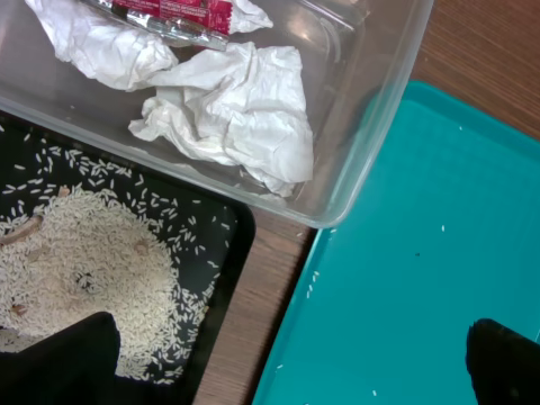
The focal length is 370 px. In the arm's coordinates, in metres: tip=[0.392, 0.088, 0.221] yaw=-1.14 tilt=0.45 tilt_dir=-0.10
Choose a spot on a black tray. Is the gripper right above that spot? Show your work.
Black tray: pixel (232, 226)
Where the gripper would land: (231, 224)
Gap right in the image ≈ 0.000 m
Gap up in the image ≈ -0.001 m
Image right, in the arm's axes = (cos(yaw), sin(yaw)) = (cos(-1.14), sin(-1.14)) = (0.418, -0.909)
Image up, in the arm's axes = (-sin(yaw), cos(yaw)) = (0.909, 0.418)
Move = gap right × image right + gap up × image up = 0.000 × (0.418, -0.909) + (-0.001) × (0.909, 0.418) = (-0.001, 0.000) m
Goal = tip + move = (0.392, 0.088) + (-0.001, 0.000) = (0.391, 0.088) m
Length of the move = √((-0.001)² + 0.000²) = 0.001 m
Lined up (within 0.02 m)? 0.001 < 0.02, so yes
